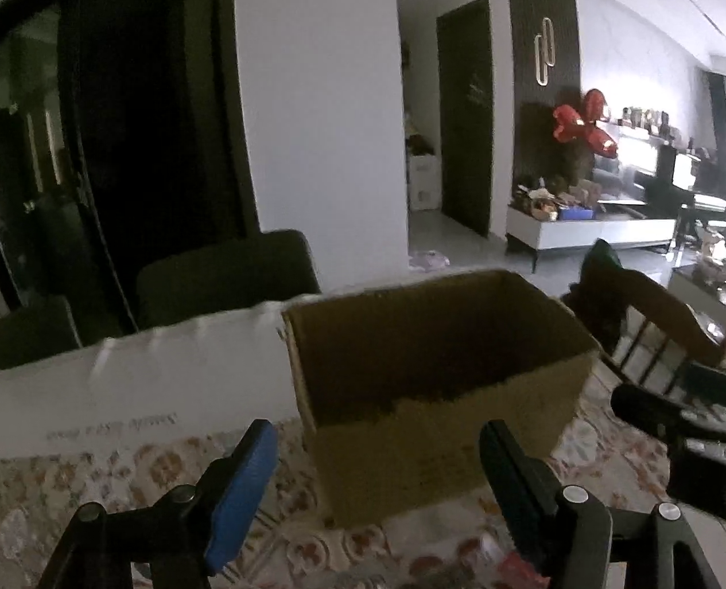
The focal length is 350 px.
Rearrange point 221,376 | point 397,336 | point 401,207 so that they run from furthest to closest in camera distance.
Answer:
1. point 401,207
2. point 221,376
3. point 397,336

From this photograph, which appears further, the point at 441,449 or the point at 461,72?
the point at 461,72

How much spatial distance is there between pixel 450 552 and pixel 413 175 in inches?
138.64

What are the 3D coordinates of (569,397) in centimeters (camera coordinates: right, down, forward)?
(16.7, 8.0, 24.2)

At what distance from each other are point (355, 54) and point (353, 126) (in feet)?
0.964

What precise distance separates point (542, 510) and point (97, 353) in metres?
0.742

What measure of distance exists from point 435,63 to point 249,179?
2776mm

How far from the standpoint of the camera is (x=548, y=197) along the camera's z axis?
6.802 ft

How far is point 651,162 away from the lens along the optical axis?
7.876 ft

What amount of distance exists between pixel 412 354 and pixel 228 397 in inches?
9.87

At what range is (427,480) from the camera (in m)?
0.247

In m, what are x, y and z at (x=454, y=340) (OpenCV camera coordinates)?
(0.099, 0.049, 0.371)

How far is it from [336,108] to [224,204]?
0.596 meters

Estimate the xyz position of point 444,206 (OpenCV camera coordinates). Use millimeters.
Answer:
(828, -924, 3504)

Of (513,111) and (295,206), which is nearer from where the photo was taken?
(295,206)

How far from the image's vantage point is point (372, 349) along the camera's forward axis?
1.144 feet

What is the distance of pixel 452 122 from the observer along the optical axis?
295.3cm

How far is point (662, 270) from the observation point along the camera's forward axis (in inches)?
91.09

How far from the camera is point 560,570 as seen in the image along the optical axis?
0.044 meters

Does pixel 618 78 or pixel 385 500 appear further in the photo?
pixel 618 78

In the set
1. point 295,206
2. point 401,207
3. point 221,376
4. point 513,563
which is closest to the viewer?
point 513,563

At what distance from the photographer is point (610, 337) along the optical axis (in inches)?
23.18

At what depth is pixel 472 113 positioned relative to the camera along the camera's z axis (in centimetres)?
262.6
